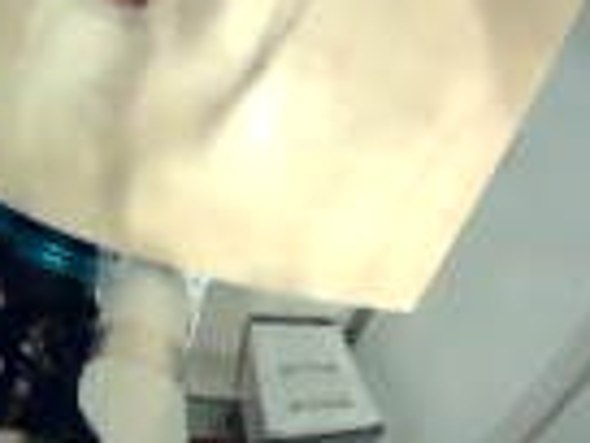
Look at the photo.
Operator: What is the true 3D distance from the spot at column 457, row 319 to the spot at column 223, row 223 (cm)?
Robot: The Euclidean distance from the spot at column 457, row 319 to the spot at column 223, row 223 measures 81.5 centimetres.
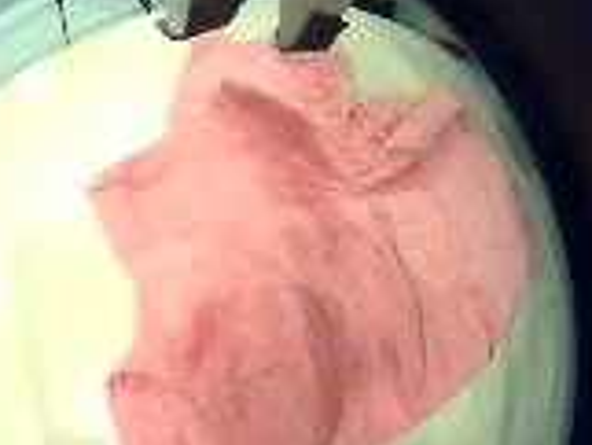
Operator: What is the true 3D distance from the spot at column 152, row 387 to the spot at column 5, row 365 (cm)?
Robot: The Euclidean distance from the spot at column 152, row 387 to the spot at column 5, row 365 measures 14.3 centimetres.
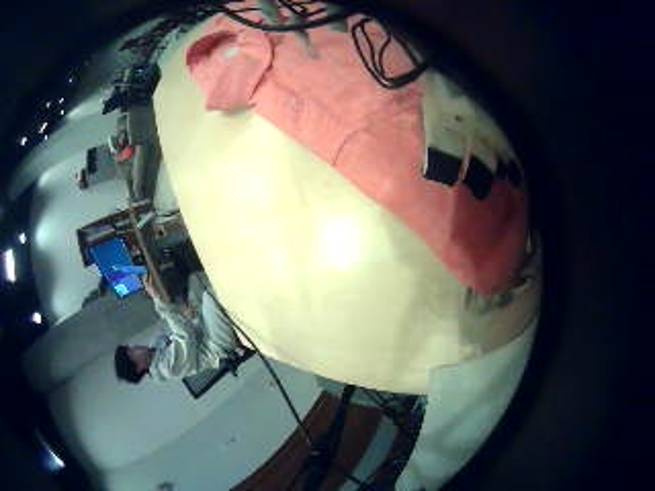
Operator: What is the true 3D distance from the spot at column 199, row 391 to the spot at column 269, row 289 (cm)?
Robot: The Euclidean distance from the spot at column 199, row 391 to the spot at column 269, row 289 measures 132.9 centimetres.
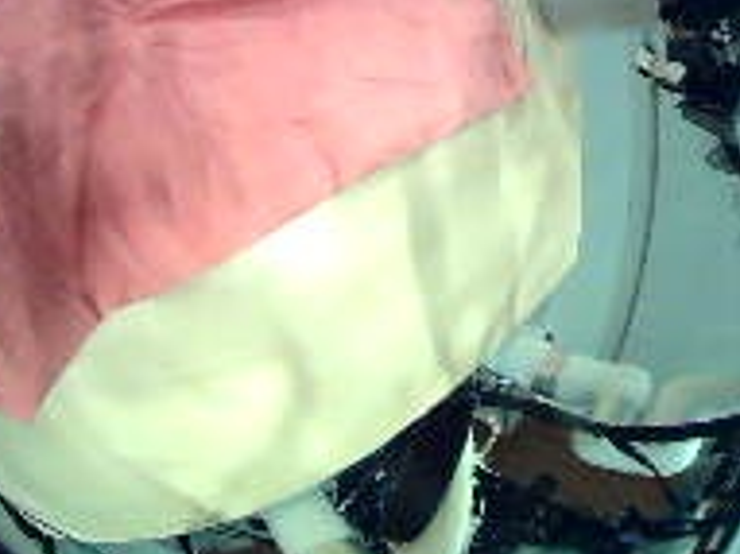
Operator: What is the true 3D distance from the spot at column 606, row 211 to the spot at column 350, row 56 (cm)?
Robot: The Euclidean distance from the spot at column 606, row 211 to the spot at column 350, row 56 measures 117.6 centimetres.
